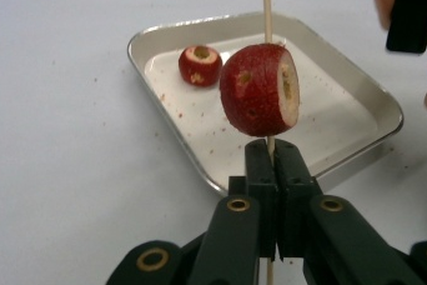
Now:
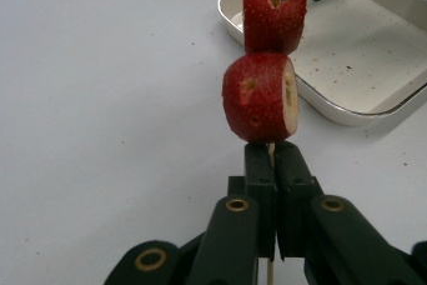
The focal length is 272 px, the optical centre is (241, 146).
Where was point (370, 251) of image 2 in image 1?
on the gripper
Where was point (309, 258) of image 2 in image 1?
on the gripper
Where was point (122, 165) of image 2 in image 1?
out of view
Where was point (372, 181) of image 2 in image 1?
hidden
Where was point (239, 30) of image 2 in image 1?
[140, 74]
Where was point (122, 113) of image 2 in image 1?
out of view
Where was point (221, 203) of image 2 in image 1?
on the gripper
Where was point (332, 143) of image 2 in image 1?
hidden
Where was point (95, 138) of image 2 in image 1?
out of view
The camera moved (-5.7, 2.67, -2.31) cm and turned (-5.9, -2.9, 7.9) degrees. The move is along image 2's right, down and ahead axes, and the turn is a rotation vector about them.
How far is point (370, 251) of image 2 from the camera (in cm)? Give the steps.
Match in image 1: it moves with the camera, so can't triangulate
Estimated depth ≈ 5.3 cm
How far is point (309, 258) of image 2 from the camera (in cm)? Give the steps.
Match in image 1: it moves with the camera, so can't triangulate
Estimated depth ≈ 7.4 cm
